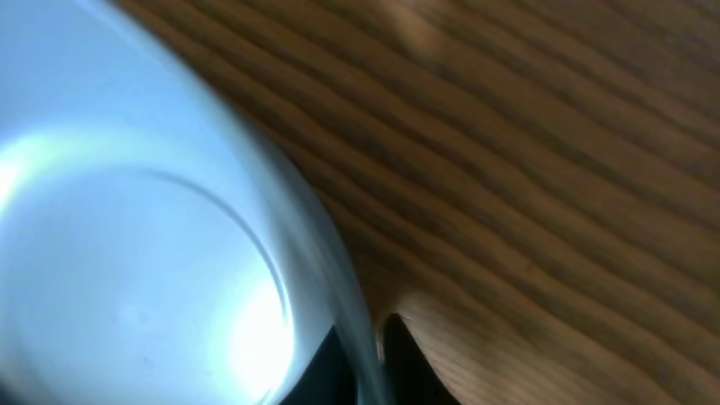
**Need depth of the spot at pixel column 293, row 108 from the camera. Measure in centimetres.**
I'd say 10.6 centimetres.

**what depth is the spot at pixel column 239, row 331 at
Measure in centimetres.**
The spot at pixel column 239, row 331 sits about 11.3 centimetres away.

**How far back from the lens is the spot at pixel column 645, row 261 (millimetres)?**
It's roughly 104 millimetres from the lens.

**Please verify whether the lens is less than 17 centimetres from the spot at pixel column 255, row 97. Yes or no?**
Yes

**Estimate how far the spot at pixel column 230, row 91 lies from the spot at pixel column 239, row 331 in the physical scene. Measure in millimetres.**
roughly 73 millimetres

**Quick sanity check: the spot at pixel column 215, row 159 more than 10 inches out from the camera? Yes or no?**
No

